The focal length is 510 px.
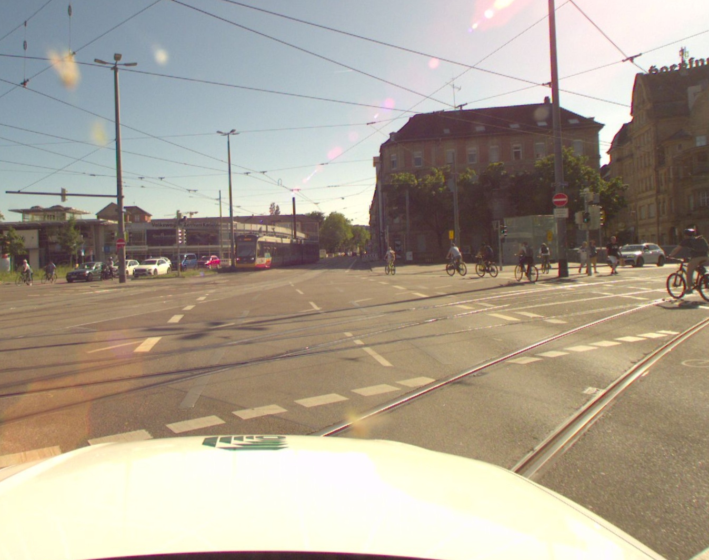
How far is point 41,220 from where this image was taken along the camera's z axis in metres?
67.2

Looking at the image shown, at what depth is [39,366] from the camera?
6.38 metres

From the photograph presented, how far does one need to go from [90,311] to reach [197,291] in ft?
22.5

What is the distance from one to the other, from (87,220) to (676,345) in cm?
7303

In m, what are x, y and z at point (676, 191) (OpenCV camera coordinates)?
(39.01, -11.42, 75.14)

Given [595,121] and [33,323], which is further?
[595,121]

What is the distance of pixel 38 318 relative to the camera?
11.6 m

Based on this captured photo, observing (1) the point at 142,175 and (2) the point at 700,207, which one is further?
(2) the point at 700,207

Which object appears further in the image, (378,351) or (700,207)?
(700,207)

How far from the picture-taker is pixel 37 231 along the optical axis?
221 ft

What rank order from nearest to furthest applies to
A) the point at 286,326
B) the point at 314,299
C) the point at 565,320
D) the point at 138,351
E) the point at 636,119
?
the point at 138,351 → the point at 286,326 → the point at 565,320 → the point at 314,299 → the point at 636,119

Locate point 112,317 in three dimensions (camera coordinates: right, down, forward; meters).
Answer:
(-6.08, 0.97, 11.89)

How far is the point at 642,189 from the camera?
90368mm

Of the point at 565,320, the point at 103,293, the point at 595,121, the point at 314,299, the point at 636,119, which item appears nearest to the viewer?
the point at 565,320

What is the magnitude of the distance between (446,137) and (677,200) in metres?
30.8

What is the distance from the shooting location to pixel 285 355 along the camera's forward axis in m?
7.48

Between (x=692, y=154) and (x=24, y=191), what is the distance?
7457 cm

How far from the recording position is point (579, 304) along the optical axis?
1407cm

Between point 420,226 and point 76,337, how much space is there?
61678 mm

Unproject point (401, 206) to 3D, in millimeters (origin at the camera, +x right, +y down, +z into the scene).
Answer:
(4520, -8198, 59299)

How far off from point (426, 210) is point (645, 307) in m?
46.9

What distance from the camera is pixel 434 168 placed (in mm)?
60494

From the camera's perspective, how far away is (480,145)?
6831 cm
